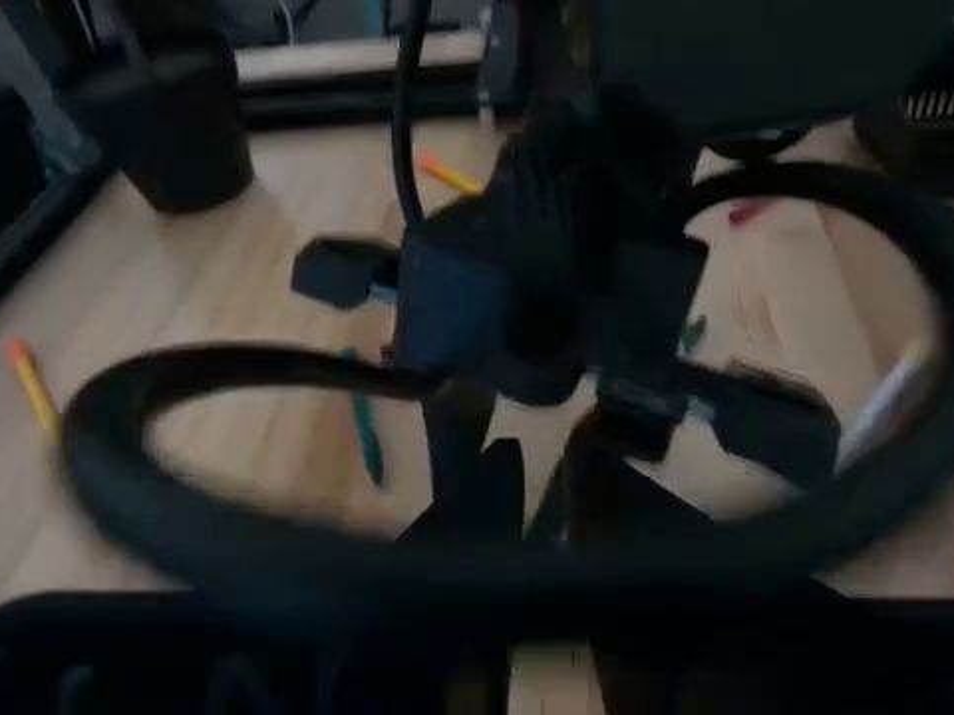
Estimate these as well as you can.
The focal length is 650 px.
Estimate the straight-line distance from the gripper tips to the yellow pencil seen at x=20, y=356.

390 millimeters.

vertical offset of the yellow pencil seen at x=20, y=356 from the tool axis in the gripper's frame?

Down by 68 millimeters.

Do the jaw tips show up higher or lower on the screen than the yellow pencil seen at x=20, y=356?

Lower.

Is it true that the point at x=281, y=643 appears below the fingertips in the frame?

Yes.

